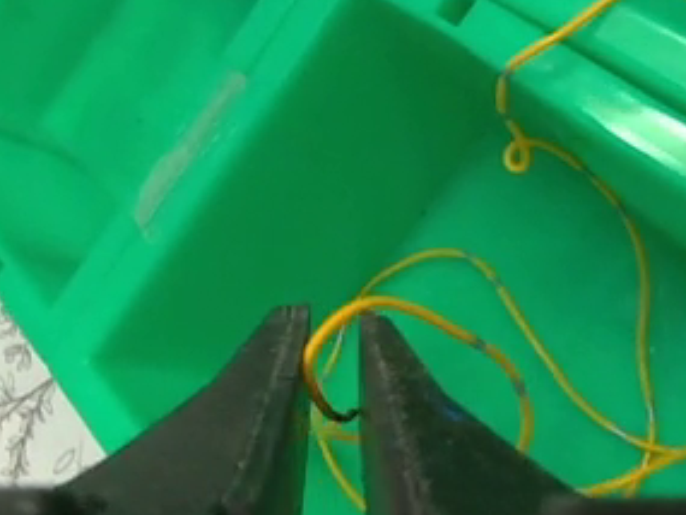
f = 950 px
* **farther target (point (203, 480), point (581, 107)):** Point (581, 107)
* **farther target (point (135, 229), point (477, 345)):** Point (477, 345)
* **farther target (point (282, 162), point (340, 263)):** Point (340, 263)
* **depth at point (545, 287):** 238 millimetres
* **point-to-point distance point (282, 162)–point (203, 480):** 134 millimetres
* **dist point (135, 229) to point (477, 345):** 91 millimetres
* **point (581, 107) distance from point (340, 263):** 101 millimetres
